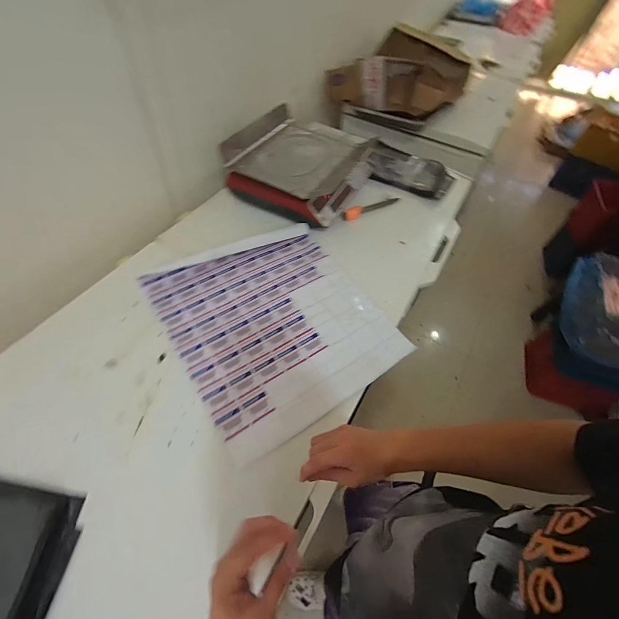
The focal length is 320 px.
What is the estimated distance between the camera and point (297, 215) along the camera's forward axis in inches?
34.91

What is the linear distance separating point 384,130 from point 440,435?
1.360 m

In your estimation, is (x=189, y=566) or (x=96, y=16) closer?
(x=189, y=566)

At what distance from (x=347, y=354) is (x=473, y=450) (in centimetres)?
31.2

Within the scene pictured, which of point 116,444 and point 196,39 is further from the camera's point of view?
point 196,39

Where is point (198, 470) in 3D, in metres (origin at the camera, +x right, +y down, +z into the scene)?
(-0.186, 0.269, 0.542)

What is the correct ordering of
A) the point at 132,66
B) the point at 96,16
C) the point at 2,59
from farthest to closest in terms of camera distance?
1. the point at 132,66
2. the point at 96,16
3. the point at 2,59

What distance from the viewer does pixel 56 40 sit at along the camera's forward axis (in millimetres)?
573

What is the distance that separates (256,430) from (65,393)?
1.175ft

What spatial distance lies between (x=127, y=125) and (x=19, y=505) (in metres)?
0.729

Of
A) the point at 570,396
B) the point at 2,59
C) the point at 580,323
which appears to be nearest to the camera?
the point at 2,59

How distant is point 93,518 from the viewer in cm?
49.2

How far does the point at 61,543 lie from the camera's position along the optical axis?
47.4cm

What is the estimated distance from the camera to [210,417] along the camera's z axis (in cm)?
59.5

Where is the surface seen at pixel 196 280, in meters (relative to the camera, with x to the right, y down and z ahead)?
(-0.269, -0.068, 0.774)

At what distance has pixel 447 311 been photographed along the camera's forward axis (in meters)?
1.893

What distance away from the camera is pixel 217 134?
2.815ft

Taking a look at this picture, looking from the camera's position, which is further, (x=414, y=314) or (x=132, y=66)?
(x=414, y=314)

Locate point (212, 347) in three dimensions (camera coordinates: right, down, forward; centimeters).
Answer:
(-20.2, 8.0, 67.7)

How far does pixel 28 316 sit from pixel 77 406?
319 mm

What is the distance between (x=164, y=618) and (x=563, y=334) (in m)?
1.657

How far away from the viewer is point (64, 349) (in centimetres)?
64.3

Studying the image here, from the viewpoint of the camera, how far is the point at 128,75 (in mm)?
670
